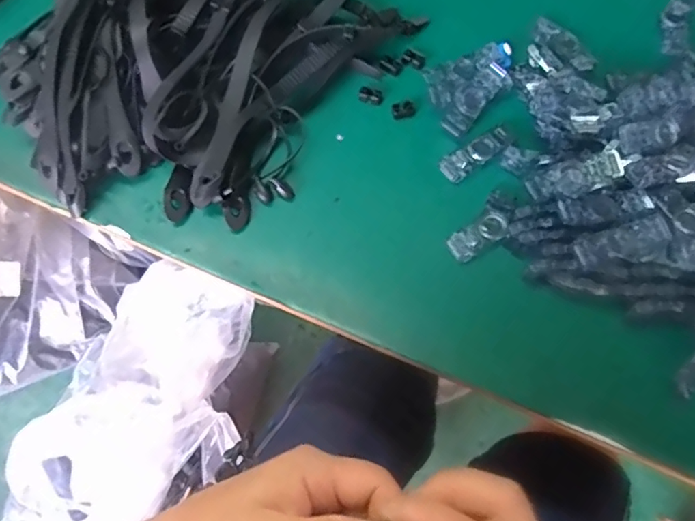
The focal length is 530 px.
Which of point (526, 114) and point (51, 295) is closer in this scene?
point (526, 114)

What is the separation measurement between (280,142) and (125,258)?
77.0cm

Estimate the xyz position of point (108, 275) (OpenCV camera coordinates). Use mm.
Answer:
(-459, 28, 1016)

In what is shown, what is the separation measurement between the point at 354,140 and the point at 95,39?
18.6 cm

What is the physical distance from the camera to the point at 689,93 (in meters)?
0.375

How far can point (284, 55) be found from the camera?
1.266 ft

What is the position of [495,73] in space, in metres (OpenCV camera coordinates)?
(0.108, -0.136, 0.385)

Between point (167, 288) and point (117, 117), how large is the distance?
50.2cm

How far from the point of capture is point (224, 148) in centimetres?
35.3

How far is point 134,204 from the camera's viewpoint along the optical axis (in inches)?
14.17

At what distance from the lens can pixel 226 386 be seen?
3.074 feet

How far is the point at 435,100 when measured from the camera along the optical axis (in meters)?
0.386

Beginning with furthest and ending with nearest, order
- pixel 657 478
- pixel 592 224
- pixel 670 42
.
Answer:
1. pixel 657 478
2. pixel 670 42
3. pixel 592 224

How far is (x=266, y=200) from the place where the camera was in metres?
0.361

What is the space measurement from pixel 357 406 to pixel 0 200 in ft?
2.523

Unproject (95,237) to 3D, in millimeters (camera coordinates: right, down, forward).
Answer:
(-481, -44, 1010)

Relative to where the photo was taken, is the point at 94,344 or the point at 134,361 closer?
the point at 134,361

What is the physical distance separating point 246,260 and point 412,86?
0.182m

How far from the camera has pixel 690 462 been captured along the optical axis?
30.7 cm

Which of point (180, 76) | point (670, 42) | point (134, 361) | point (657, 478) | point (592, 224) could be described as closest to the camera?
point (592, 224)

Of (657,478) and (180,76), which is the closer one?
(180,76)

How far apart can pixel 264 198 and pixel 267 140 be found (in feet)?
0.140

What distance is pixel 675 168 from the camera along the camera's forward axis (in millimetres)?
335
